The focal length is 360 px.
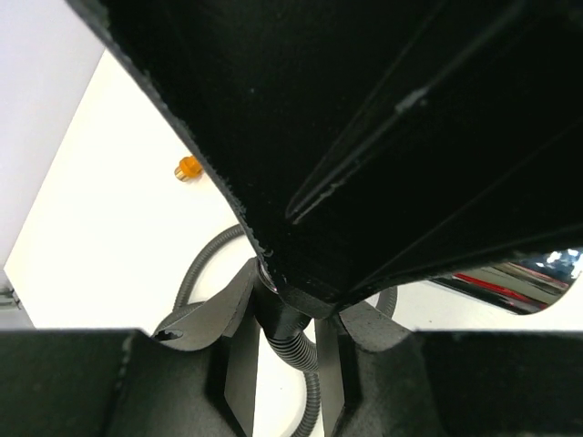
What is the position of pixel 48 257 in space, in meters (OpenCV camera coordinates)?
(-0.404, 0.055, 0.584)

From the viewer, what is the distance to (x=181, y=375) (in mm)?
48

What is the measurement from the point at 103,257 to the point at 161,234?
0.403ft

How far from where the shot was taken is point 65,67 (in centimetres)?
53.8

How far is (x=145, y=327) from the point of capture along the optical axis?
0.463 m

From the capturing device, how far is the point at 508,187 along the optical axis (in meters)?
0.044

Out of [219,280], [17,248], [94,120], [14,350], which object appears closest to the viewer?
[14,350]

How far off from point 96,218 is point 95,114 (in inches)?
6.56

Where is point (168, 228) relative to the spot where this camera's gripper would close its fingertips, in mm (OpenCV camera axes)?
(-158, -11, 308)

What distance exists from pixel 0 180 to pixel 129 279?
295 millimetres

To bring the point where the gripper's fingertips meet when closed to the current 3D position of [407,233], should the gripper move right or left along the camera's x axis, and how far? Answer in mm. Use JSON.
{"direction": "right", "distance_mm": 20}

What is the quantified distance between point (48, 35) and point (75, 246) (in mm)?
306

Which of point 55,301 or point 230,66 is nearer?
point 230,66

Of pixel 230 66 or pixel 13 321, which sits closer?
pixel 230 66

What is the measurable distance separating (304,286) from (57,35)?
0.619 meters

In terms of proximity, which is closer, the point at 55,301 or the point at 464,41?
the point at 464,41

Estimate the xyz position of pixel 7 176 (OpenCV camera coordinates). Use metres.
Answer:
(-0.461, -0.077, 0.569)

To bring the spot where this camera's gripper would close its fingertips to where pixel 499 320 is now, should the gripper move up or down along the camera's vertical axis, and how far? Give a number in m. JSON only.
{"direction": "down", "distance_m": 0.059}

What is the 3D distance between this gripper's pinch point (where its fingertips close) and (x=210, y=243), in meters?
0.284

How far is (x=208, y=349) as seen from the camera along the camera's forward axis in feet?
0.187

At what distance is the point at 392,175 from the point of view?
0.049 meters

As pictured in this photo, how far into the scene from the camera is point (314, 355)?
0.150m

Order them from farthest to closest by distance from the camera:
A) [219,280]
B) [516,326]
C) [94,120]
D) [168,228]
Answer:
[94,120] → [168,228] → [219,280] → [516,326]

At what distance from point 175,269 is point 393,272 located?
419mm

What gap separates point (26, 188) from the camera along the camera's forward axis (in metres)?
0.600

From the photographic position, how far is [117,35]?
3.8cm

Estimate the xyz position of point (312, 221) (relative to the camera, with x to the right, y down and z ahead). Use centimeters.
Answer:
(0.3, 0.0, 6.3)
